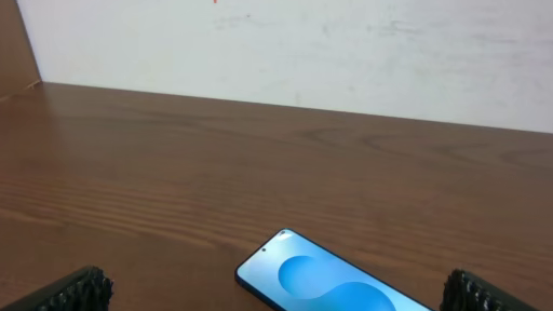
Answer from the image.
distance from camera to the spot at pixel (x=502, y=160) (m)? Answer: It's roughly 0.489 m from the lens.
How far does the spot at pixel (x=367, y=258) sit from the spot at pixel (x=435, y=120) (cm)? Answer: About 36.2 cm, straight-line.
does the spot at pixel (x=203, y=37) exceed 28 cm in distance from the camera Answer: Yes
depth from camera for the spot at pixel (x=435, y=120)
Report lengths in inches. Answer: It's roughly 23.3 in from the lens.
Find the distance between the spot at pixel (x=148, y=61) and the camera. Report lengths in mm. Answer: It's about 606 mm away.
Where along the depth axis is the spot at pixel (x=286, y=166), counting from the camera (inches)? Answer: Depth: 17.6 in.
